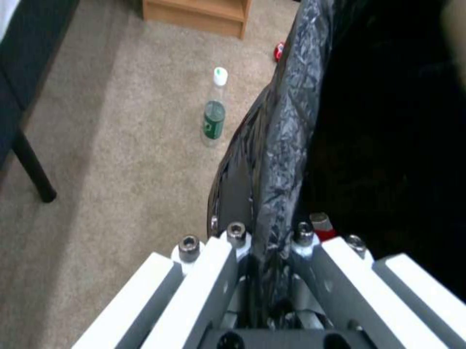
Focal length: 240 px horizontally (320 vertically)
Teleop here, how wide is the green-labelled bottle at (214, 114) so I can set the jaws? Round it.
0.05 m

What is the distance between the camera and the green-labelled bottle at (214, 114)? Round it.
0.62 m

